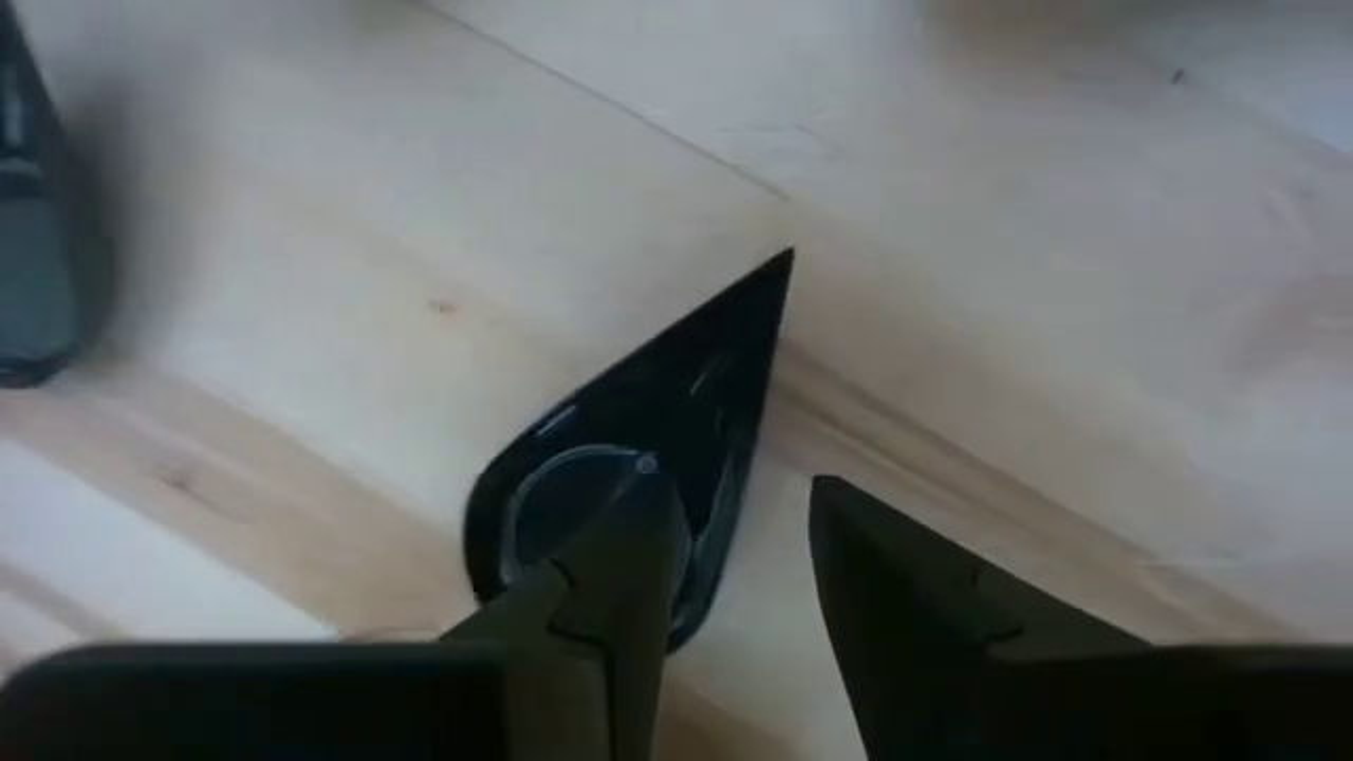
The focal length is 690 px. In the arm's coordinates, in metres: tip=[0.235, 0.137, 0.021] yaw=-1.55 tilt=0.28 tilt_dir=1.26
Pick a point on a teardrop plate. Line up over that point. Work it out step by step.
Teardrop plate: pixel (637, 453)
Where the gripper would land: (762, 456)
Gap right in the image ≈ -0.022 m
Gap up in the image ≈ 0.000 m
Image right, in the arm's axes = (cos(yaw), sin(yaw)) = (cos(-1.55), sin(-1.55)) = (0.021, -1.000)
Image up, in the arm's axes = (-sin(yaw), cos(yaw)) = (1.000, 0.021)
Move = gap right · image right + gap up · image up = -0.022 · (0.021, -1.000) + 0.000 · (1.000, 0.021) = (0.000, 0.022) m
Goal = tip + move = (0.235, 0.137) + (0.000, 0.022) = (0.235, 0.159) m
Length of the move = √(0.000² + 0.022²) = 0.022 m
Lined up to begin with (within 0.02 m)? 0.022 ≥ 0.02, so no
